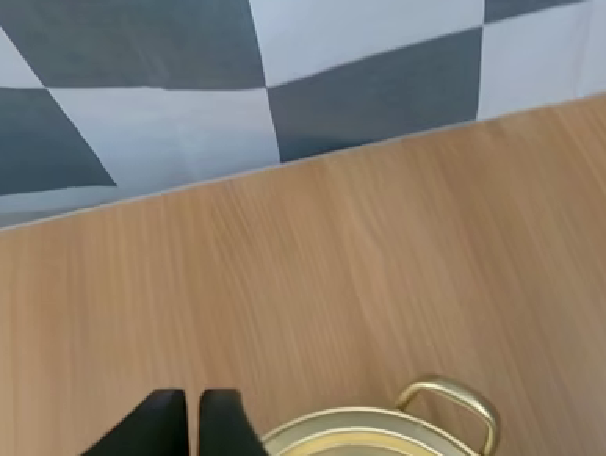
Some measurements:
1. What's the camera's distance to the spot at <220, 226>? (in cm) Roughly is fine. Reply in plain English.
In camera coordinates, the spot at <220, 226> has a depth of 46 cm.
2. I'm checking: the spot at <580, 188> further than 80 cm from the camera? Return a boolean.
false
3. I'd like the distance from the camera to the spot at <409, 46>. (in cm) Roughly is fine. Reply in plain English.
The spot at <409, 46> sits 43 cm from the camera.
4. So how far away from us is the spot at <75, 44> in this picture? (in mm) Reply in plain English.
The depth of the spot at <75, 44> is 389 mm.
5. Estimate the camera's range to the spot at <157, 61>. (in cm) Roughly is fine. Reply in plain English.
From the lens, the spot at <157, 61> is about 40 cm away.
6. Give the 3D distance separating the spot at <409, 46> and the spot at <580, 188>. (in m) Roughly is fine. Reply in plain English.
The direct distance between the spot at <409, 46> and the spot at <580, 188> works out to 0.16 m.
